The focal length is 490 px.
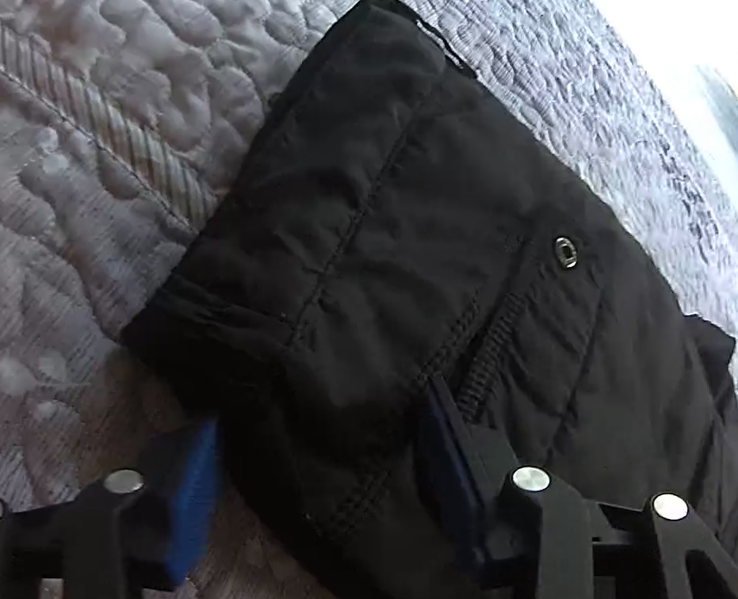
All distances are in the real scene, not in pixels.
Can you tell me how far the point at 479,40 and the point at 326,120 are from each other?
208 millimetres

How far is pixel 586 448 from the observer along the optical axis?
165mm

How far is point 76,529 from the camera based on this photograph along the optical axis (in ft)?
0.19

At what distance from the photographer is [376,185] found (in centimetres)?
13.2

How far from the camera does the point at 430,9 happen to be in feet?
0.85

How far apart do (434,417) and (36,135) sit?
0.15 meters

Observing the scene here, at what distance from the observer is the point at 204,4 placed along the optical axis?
158mm

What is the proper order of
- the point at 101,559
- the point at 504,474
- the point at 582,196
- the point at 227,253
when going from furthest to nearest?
the point at 582,196 > the point at 227,253 > the point at 504,474 > the point at 101,559

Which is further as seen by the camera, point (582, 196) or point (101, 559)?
point (582, 196)

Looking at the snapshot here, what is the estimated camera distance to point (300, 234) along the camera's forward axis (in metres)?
0.12

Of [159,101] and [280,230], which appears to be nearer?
[280,230]

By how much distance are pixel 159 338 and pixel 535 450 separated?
11.7 cm

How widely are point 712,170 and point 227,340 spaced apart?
2.735 ft

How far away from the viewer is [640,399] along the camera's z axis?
19.5 cm

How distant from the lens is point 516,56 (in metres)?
0.30

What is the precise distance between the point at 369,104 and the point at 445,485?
0.11 meters

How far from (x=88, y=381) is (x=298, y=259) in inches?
2.79

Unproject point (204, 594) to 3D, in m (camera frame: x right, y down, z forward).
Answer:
(-0.047, 0.091, 0.123)

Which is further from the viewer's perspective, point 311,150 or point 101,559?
point 311,150

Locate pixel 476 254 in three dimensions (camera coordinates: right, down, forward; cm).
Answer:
(3.3, -1.3, 14.4)

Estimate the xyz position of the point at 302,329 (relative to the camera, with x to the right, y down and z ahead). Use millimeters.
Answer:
(-15, 7, 113)

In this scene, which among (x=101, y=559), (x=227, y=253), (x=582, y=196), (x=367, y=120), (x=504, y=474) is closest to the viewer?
(x=101, y=559)

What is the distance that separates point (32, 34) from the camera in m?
0.13
